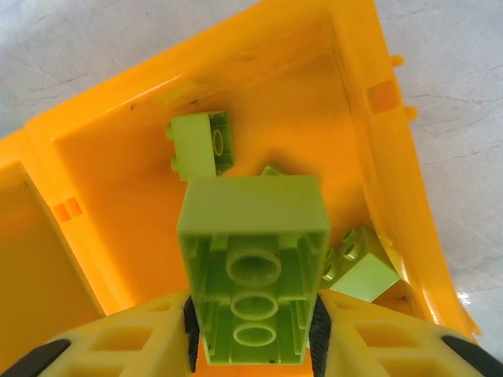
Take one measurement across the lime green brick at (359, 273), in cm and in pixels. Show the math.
Real span ≈ 2.9 cm
Endpoints: (338, 248), (378, 295)
Span in the image = √((378 - 338)² + (295 - 248)²) = 62 px
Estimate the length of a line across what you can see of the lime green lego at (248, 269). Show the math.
Real span ≈ 3.2 cm
Endpoints: (186, 269), (321, 269)
Span in the image = 321 - 186 = 135 px
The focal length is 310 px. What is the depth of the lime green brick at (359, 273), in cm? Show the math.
Depth = focal length · real span / span in the image = 310 · 2.9 / 62 = 14.5 cm
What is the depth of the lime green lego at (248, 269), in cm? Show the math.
Depth = focal length · real span / span in the image = 310 · 3.2 / 135 = 7.3 cm
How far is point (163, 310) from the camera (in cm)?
7.7
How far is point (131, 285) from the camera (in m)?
0.12
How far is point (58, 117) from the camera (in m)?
0.10
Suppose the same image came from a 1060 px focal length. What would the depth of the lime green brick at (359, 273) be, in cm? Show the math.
Depth = focal length · real span / span in the image = 1060 · 2.9 / 62 = 49.6 cm
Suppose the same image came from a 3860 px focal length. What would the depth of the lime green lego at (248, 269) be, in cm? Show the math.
Depth = focal length · real span / span in the image = 3860 · 3.2 / 135 = 91.5 cm
